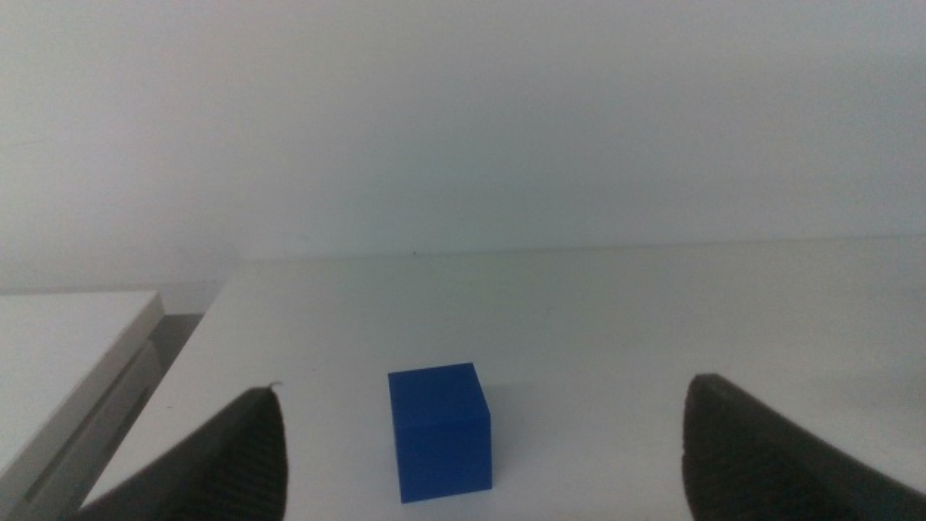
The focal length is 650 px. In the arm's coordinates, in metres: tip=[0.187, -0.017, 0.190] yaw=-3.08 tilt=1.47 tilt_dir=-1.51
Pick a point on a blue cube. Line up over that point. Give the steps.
Blue cube: pixel (442, 429)
Going straight down, the gripper lands: below the picture
Offset right in the picture: about -0.012 m
Offset up in the picture: about 0.163 m
Picture right, in the arm's axes = (cos(yaw), sin(yaw)) = (cos(-3.08), sin(-3.08)) = (-0.998, -0.062)
Picture up, in the arm's axes = (-sin(yaw), cos(yaw)) = (0.062, -0.998)
Move = offset right * picture right + offset up * picture up = -0.012 * (-0.998, -0.062) + 0.163 * (0.062, -0.998) = (0.022, -0.162) m
Target = tip + move = (0.187, -0.017) + (0.022, -0.162) = (0.209, -0.179) m
Distance to move = sqrt(0.022^2 + (-0.162)^2) = 0.163 m
Lined up before moving (within 0.02 m)? 0.163 >= 0.02, so no
